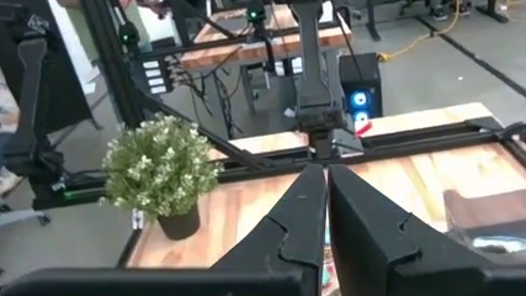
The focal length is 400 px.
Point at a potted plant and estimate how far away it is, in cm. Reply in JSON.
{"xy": [161, 169], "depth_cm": 60.3}
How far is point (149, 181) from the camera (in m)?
0.60
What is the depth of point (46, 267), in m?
1.91
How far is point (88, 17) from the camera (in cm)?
67.5
